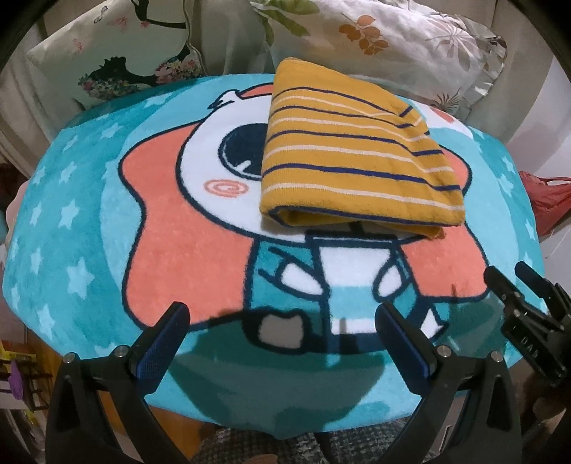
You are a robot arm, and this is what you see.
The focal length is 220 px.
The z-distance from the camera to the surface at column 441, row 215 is 7 inches.
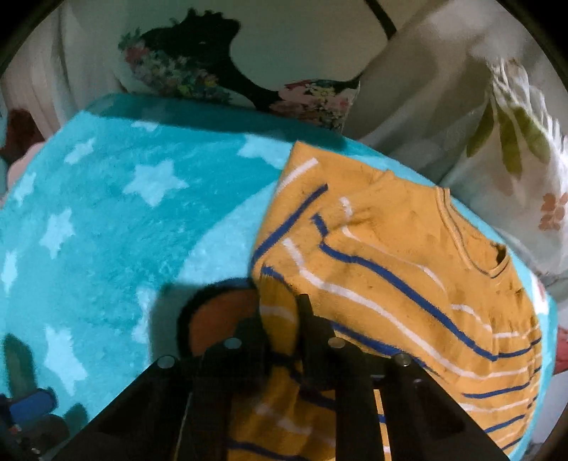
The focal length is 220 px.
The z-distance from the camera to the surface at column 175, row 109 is 8 inches.
